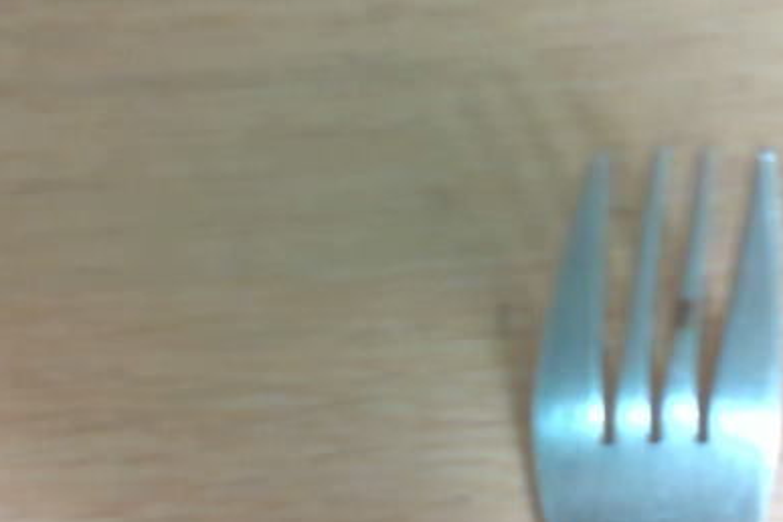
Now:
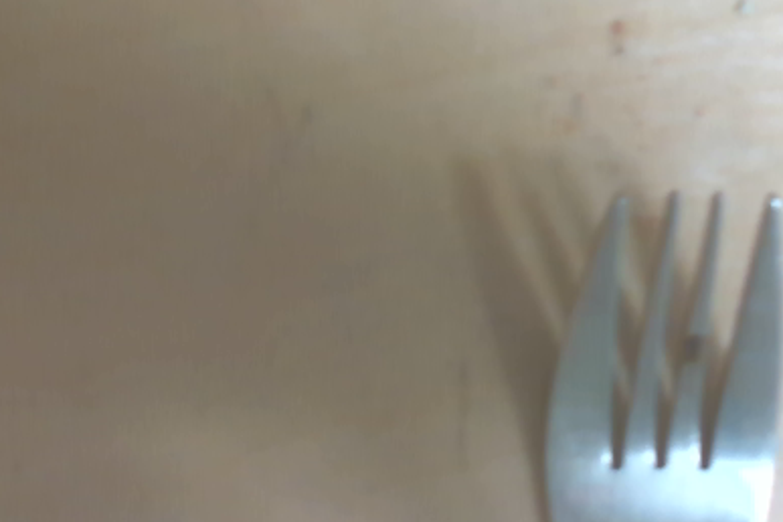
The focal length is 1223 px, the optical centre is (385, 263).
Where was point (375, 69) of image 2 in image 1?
out of view
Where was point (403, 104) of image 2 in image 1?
out of view
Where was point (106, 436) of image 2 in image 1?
out of view
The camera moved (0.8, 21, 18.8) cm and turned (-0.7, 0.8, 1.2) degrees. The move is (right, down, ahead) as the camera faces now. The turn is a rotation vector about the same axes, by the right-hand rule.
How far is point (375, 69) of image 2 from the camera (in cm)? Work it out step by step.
In image 1: out of view, so can't triangulate
Estimated depth ≈ 15.3 cm
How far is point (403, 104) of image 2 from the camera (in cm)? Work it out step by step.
In image 1: out of view, so can't triangulate
Estimated depth ≈ 15.3 cm
